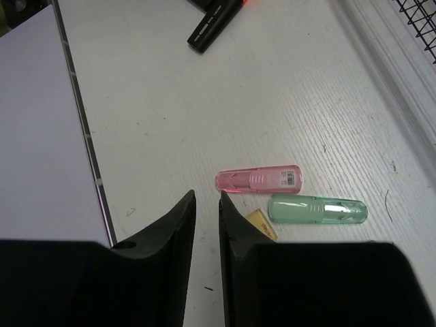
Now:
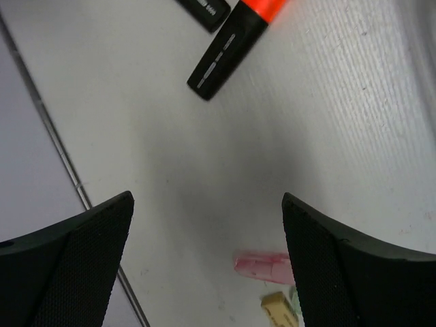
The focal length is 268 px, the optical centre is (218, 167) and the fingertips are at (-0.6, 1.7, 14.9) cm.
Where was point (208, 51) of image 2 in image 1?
[203, 18]
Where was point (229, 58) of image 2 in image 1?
[217, 22]
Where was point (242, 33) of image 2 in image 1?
[226, 4]
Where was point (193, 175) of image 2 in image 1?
[187, 110]
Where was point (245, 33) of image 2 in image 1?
[228, 4]
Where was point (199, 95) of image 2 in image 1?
[196, 48]
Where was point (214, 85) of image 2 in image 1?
[206, 42]
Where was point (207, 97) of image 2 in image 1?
[201, 50]
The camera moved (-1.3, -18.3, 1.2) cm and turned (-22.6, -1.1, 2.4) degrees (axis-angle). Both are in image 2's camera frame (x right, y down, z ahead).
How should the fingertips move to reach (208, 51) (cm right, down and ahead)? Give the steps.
In image 1: (203, 18)
Lens distortion: small
With the camera's turn undone = (203, 18) rotated by (22.6, 1.1, -2.4) degrees = (192, -170)
Shift in y = -170 − 51 = -221 px
Pixels from centre = -170 − 167 = -337 px
Depth = (focal length × move down − pixels from centre × move ahead) ÷ shift = (268 × (-18.3) − (-337) × 1.2) ÷ (-221) = (-4904.4 − (-404.4)) ÷ (-221) = -4500 ÷ (-221) = 20.4 cm
Right of the camera = (x − centre x) × depth ÷ focal length = (208 − 218) × 20.4 ÷ 268 = -0.8 cm
Down from the camera = (y − centre y) × depth ÷ focal length = (51 − 167) × 20.4 ÷ 268 = -8.8 cm
Offset = (right, down, depth) − fingertips = (-0.8, -8.8, 20.4) − (-0.6, 1.7, 14.9) = (-0.2, -10.5, 5.5) cm
Between the fingers? no
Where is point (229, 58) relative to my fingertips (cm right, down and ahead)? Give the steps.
In image 1: (217, 22)
Lens distortion: small
With the camera's turn undone = (217, 22) rotated by (22.6, 1.1, -2.4) degrees = (212, -164)
Shift in y = -164 − 58 = -222 px
Pixels from centre = -164 − 167 = -331 px
Depth = (focal length × move down − pixels from centre × move ahead) ÷ shift = (268 × (-18.3) − (-331) × 1.2) ÷ (-222) = (-4904.4 − (-397.2)) ÷ (-222) = -4507.2 ÷ (-222) = 20.3 cm
Right of the camera = (x − centre x) × depth ÷ focal length = (229 − 218) × 20.3 ÷ 268 = 0.8 cm
Down from the camera = (y − centre y) × depth ÷ focal length = (58 − 167) × 20.3 ÷ 268 = -8.3 cm
Offset = (right, down, depth) − fingertips = (0.8, -8.3, 20.3) − (-0.6, 1.7, 14.9) = (1.4, -10.0, 5.4) cm
Between the fingers? no
